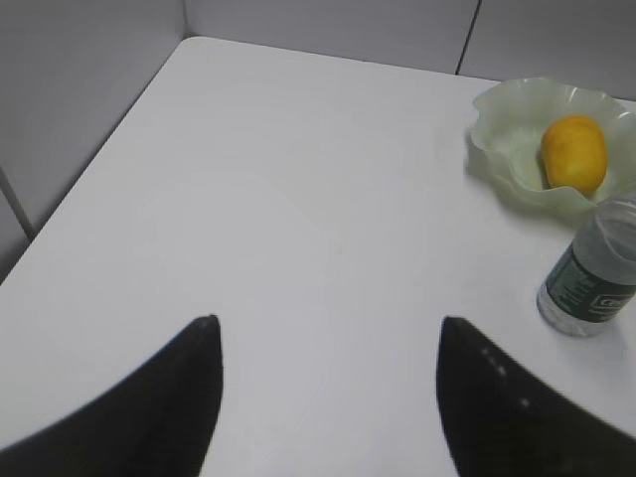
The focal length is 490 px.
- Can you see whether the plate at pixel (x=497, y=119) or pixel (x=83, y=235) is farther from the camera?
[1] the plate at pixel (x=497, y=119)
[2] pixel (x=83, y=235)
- 1
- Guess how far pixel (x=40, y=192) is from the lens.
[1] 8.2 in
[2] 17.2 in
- 2
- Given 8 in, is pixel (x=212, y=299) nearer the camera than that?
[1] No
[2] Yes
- 1
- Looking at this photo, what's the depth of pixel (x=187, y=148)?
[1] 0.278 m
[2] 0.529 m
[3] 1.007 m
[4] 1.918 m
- 2
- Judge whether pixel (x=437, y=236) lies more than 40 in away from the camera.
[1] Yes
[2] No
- 2
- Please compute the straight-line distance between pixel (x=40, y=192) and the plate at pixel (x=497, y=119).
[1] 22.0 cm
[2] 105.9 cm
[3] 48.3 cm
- 3
